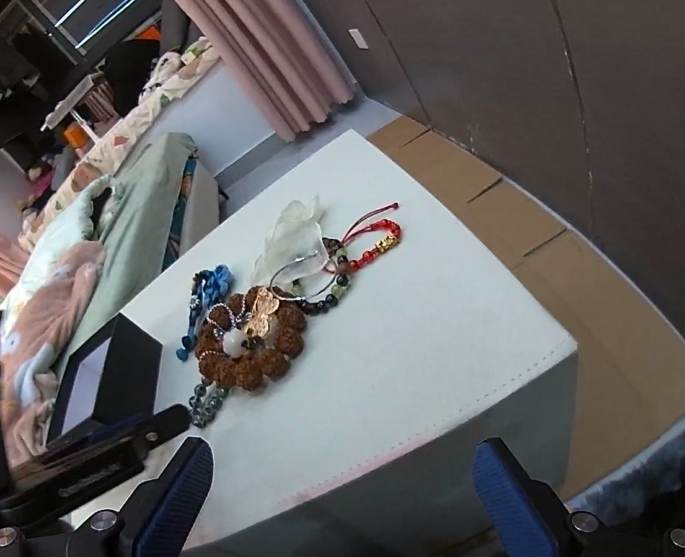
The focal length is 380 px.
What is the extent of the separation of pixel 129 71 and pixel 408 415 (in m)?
2.244

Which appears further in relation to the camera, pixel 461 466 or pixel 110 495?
pixel 110 495

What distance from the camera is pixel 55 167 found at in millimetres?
2035

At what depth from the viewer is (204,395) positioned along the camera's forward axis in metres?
0.262

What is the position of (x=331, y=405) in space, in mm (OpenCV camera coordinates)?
(-6, 70, 202)

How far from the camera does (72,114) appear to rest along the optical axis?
1463mm

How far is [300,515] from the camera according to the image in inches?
6.84

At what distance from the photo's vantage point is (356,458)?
172 mm

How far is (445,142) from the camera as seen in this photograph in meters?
1.156

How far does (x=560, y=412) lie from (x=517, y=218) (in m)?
0.716

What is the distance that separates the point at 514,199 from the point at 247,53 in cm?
124.0

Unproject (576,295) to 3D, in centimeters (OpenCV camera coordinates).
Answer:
(43.7, 1.6, 61.9)

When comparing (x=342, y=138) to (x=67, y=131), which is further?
(x=67, y=131)

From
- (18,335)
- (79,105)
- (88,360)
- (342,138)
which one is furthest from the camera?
(79,105)

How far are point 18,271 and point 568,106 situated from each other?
2.431 meters

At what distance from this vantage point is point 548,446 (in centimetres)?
21.7

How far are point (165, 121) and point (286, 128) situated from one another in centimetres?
58.7

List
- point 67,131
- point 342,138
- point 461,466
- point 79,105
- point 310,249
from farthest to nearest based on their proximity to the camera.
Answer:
point 79,105, point 67,131, point 342,138, point 310,249, point 461,466

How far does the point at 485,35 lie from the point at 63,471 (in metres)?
0.819

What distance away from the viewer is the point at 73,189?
157.7cm

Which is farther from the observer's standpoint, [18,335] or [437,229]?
[18,335]

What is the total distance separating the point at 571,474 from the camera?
438mm

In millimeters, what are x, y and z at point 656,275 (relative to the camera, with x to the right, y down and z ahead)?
(530, -31, 487)
